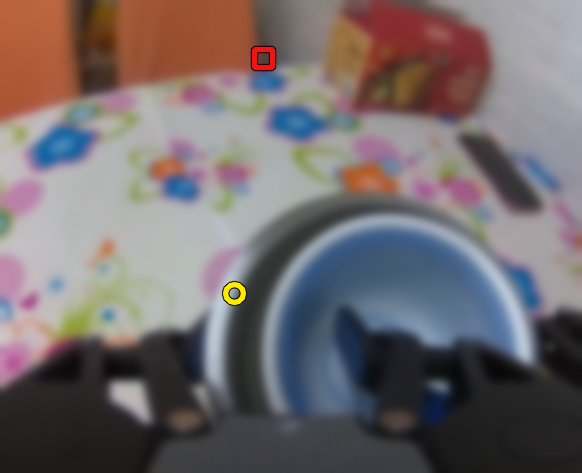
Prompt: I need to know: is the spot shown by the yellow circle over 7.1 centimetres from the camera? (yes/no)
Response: yes

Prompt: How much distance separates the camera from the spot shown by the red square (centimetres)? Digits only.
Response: 111.8

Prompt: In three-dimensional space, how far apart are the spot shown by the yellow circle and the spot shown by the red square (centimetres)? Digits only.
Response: 117.6

